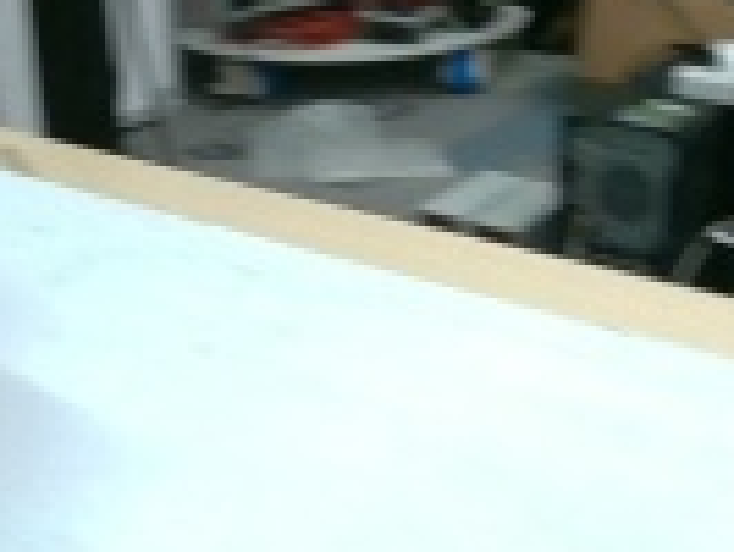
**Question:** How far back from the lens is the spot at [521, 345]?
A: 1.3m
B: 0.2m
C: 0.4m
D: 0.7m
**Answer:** C: 0.4m

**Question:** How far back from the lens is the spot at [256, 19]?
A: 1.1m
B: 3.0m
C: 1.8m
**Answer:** B: 3.0m

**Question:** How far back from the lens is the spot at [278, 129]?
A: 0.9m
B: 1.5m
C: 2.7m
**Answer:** C: 2.7m

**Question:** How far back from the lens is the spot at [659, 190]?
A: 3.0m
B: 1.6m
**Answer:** B: 1.6m

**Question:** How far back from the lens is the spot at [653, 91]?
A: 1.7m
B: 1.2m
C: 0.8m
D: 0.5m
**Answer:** A: 1.7m

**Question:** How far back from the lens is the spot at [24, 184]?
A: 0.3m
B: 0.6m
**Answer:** B: 0.6m

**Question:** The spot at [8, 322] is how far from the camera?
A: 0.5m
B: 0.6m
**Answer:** A: 0.5m

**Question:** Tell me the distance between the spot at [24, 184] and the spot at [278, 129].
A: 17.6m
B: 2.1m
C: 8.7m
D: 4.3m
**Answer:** B: 2.1m

